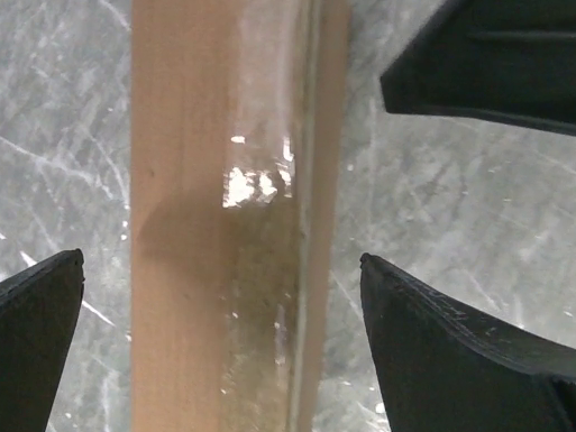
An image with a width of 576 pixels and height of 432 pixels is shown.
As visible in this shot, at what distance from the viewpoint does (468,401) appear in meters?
0.08

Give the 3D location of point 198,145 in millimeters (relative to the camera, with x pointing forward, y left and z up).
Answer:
(151, 29, 22)

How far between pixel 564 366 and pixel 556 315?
0.28 meters

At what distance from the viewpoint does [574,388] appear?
5.8 centimetres

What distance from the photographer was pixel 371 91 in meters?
0.32

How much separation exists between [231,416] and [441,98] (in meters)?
0.12

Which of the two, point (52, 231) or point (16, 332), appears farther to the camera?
point (52, 231)

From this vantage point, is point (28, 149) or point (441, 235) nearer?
point (441, 235)

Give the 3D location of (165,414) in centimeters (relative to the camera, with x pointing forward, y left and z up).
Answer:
(17.2, 4.4, -7.1)

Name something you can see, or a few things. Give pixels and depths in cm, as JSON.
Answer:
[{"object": "box", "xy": [215, 214], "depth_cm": 15.3}]

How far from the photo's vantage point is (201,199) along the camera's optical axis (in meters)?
0.15

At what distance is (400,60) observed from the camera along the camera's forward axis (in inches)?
5.76

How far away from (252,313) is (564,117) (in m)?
0.10

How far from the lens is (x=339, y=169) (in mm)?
330

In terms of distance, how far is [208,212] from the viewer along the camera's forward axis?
0.15m

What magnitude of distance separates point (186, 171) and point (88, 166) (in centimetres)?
24.3

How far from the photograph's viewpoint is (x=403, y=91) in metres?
0.15

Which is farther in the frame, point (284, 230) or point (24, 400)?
point (284, 230)
